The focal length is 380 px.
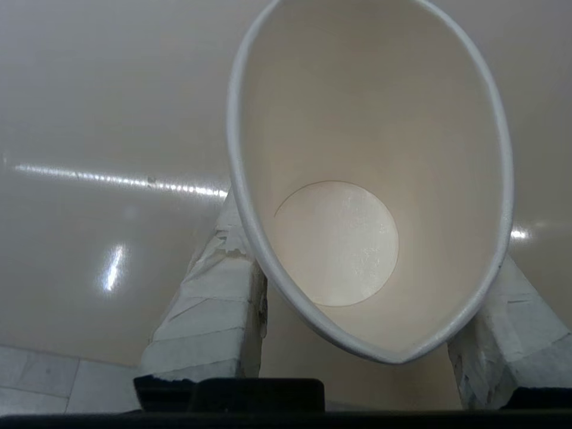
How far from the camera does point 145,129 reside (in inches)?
10.75

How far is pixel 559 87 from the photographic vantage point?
259 mm

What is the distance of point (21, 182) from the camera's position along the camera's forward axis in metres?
0.230

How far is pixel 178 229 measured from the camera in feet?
0.709

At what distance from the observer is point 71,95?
0.269 m

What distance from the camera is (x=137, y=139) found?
270mm
